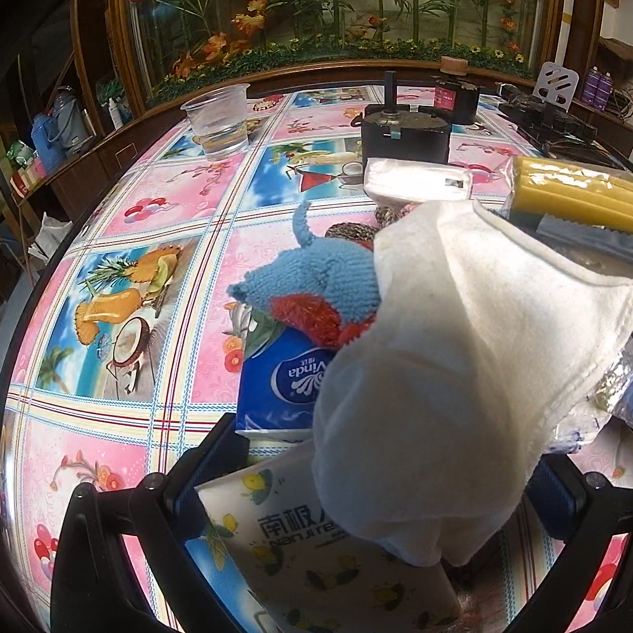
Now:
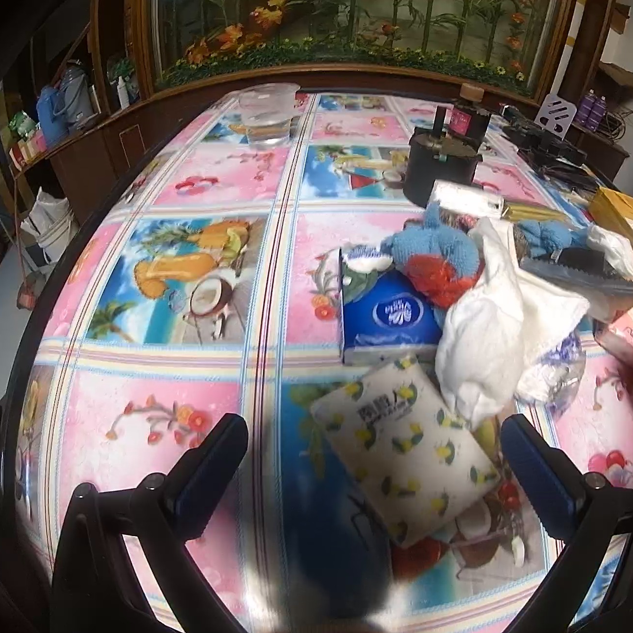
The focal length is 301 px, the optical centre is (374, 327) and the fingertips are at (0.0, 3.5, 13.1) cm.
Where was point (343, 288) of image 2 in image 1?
[248, 336]
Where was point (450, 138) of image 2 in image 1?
[416, 112]
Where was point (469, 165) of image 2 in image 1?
[437, 139]
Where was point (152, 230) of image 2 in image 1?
[96, 266]
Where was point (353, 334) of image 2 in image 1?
[244, 408]
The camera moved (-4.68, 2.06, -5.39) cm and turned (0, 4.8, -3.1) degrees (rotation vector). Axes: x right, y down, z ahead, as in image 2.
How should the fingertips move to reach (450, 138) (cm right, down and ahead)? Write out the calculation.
Match in image 1: (416, 112)
Lens distortion: too large to triangulate
Depth by eye ≈ 22.9 cm
Right of the camera ≈ 7.0 cm
Down from the camera ≈ -17.4 cm
Offset = (right, down, depth) - fingertips = (7.0, -17.4, 22.9) - (0.0, 3.5, 13.1) = (7.0, -20.9, 9.8) cm
Between the fingers? no
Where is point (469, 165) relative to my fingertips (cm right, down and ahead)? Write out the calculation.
Match in image 1: (437, 139)
Lens distortion: too large to triangulate
Depth by eye ≈ 21.2 cm
Right of the camera ≈ 7.8 cm
Down from the camera ≈ -13.4 cm
Offset = (right, down, depth) - fingertips = (7.8, -13.4, 21.2) - (0.0, 3.5, 13.1) = (7.8, -16.9, 8.1) cm
Between the fingers? no
